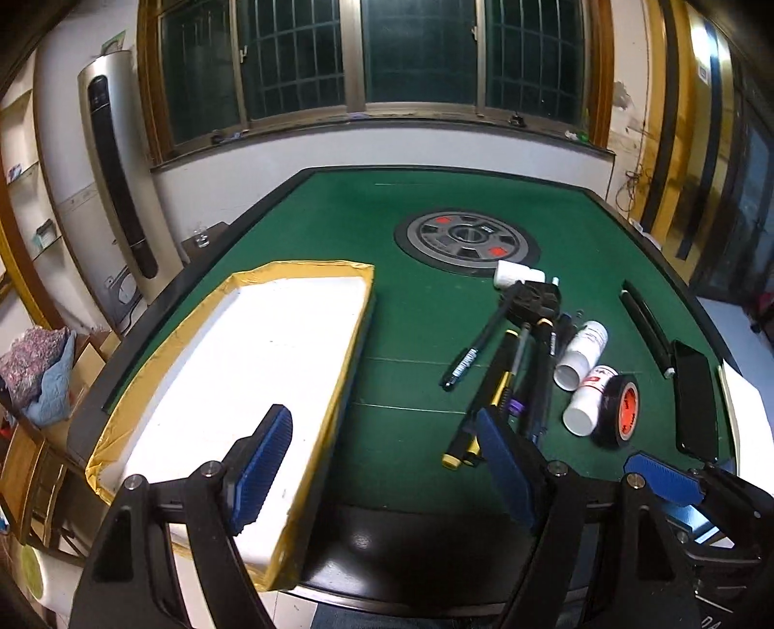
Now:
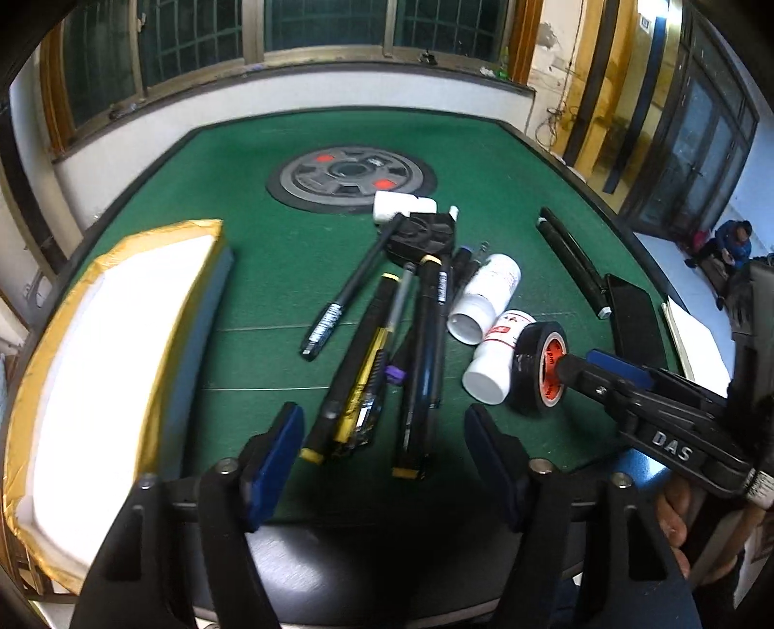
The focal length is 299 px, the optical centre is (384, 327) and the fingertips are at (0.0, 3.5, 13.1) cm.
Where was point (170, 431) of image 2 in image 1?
[337, 429]
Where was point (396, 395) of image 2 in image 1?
[514, 423]
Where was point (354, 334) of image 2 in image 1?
[485, 374]
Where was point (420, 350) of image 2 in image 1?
[537, 390]
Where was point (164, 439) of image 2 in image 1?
[335, 433]
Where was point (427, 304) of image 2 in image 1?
[543, 356]
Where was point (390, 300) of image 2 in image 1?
[513, 351]
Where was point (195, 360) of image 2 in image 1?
[352, 379]
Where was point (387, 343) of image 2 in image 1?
[511, 383]
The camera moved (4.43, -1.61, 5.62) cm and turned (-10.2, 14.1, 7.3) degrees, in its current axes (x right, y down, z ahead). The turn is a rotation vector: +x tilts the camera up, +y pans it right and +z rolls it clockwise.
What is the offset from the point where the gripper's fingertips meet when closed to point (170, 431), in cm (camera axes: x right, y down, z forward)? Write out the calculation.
Match in image 1: (337, 429)
Lens distortion: too large to triangulate
Depth by eye: about 12.2 cm
Right of the camera: about -11.5 cm
Down from the camera: about 5.5 cm
Offset = (right, down, depth) - fingertips = (-11.5, 5.5, 12.2) - (0.0, 3.5, 13.1) = (-11.5, 2.0, -0.9) cm
Between the fingers? no
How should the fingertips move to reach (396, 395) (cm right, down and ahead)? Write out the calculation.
Match in image 1: (514, 423)
Lens distortion: too large to triangulate
Depth by eye: about 18.0 cm
Right of the camera = (x - centre x) * depth / focal length = (396 - 384) * 18.0 / 299 = 0.7 cm
Down from the camera = (y - centre y) * depth / focal length = (395 - 327) * 18.0 / 299 = 4.1 cm
Offset = (right, down, depth) - fingertips = (0.7, 4.1, 18.0) - (0.0, 3.5, 13.1) = (0.7, 0.6, 4.9) cm
Between the fingers? no
